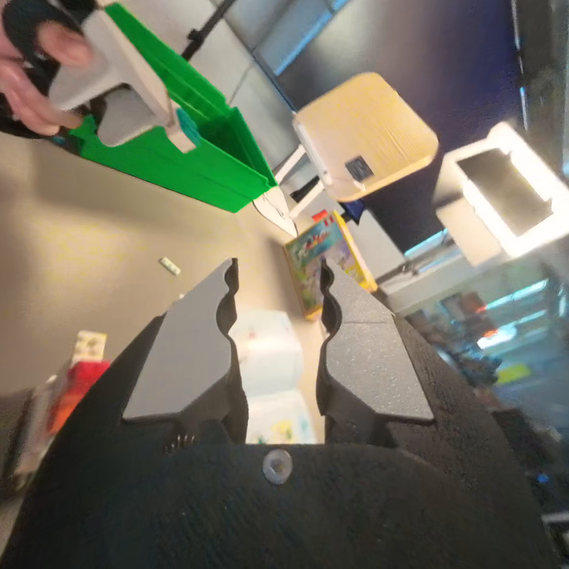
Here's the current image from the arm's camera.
[request] Along the viewing direction, how far away is the spot at (438, 63)? I need it in m.
[reply] 1.320
[request] Tell me the distance from the viewpoint to the spot at (387, 8). I need it in m.
[reply] 1.150
[request] Camera-wise, the spot at (268, 63) or the spot at (358, 537), which is closer?
[reply] spot at (358, 537)
[request] how far away is the spot at (226, 60) from the camera in this shot
I need it in m.
[reply] 2.319
